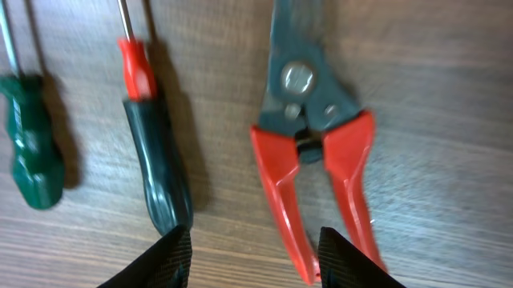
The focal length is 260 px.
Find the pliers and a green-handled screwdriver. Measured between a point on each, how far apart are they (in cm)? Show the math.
Pliers: at (310, 108), depth ≈ 10.3 cm
Green-handled screwdriver: at (38, 164), depth ≈ 12.8 cm
Difference across the image ≈ 13.2 cm
Depth difference = 12.8 - 10.3 = 2.5 cm
Distance = √(difference across the image² + depth difference²) = √(13.2² + 2.5²) = 13.4 cm
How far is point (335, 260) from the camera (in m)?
0.076
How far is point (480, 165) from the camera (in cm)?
12.0
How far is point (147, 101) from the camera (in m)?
0.107
